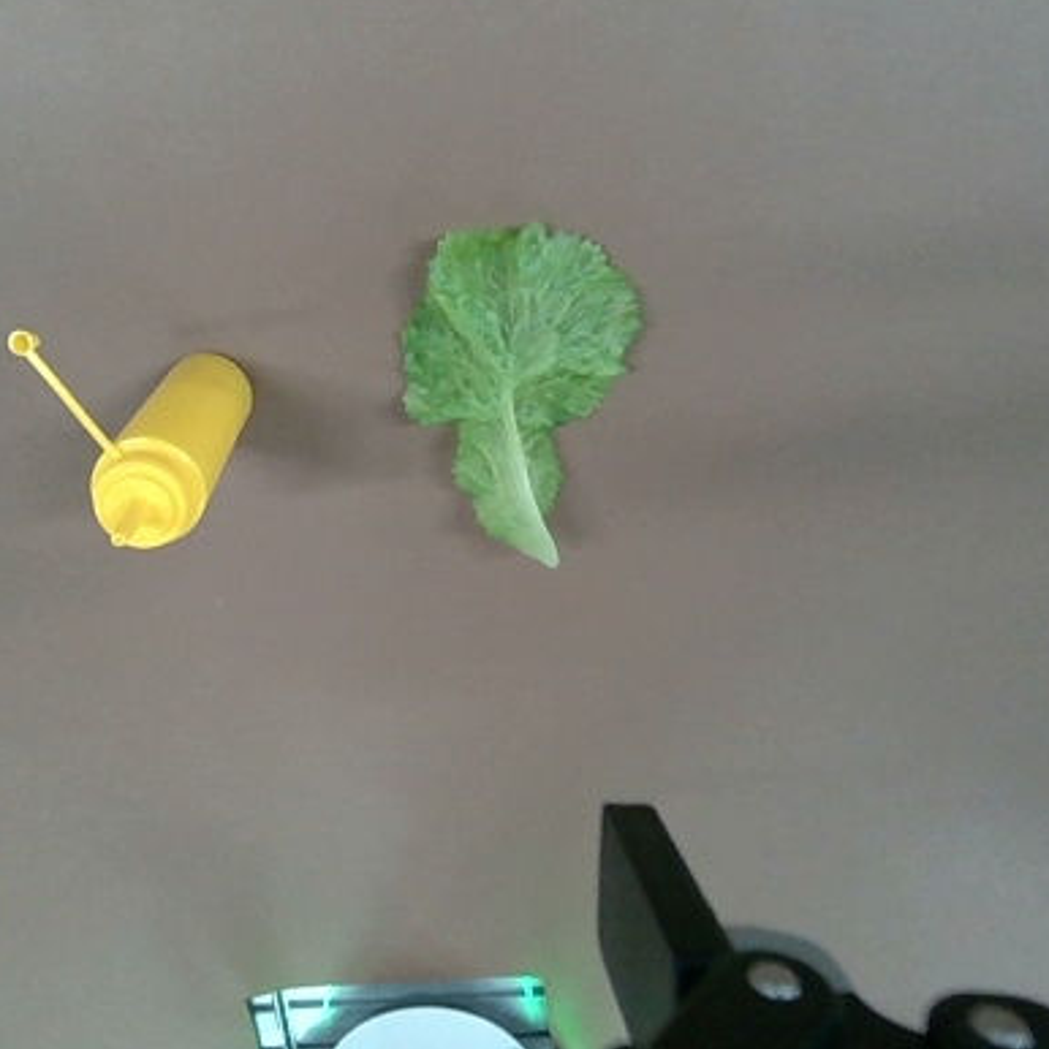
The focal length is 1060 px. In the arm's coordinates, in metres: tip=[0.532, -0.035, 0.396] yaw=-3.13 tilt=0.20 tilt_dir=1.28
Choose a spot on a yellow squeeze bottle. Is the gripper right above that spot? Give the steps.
Yellow squeeze bottle: pixel (156, 474)
Where the gripper would land: (388, 323)
Offset right in the image ≈ -0.086 m
Offset up in the image ≈ -0.029 m
Image right, in the arm's axes = (cos(yaw), sin(yaw)) = (cos(-3.13), sin(-3.13)) = (-1.000, -0.012)
Image up, in the arm's axes = (-sin(yaw), cos(yaw)) = (0.012, -1.000)
Move = offset right × image right + offset up × image up = -0.086 × (-1.000, -0.012) + (-0.029) × (0.012, -1.000) = (0.086, 0.030) m
New position = tip + move = (0.532, -0.035) + (0.086, 0.030) = (0.618, -0.005) m
Distance to move = √(0.086² + 0.030²) = 0.091 m
Lined up (within 0.02 m)? 0.091 ≥ 0.02, so no
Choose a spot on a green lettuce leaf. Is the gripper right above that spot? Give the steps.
Green lettuce leaf: pixel (517, 338)
Where the gripper would land: (388, 323)
Offset right in the image ≈ 0.065 m
Offset up in the image ≈ -0.003 m
Image right, in the arm's axes = (cos(yaw), sin(yaw)) = (cos(-3.13), sin(-3.13)) = (-1.000, -0.012)
Image up, in the arm's axes = (-sin(yaw), cos(yaw)) = (0.012, -1.000)
Move = offset right × image right + offset up × image up = 0.065 × (-1.000, -0.012) + (-0.003) × (0.012, -1.000) = (-0.065, 0.002) m
New position = tip + move = (0.532, -0.035) + (-0.065, 0.002) = (0.467, -0.033) m
Distance to move = √((-0.065)² + 0.002²) = 0.065 m
Lined up (within 0.02 m)? 0.065 ≥ 0.02, so no
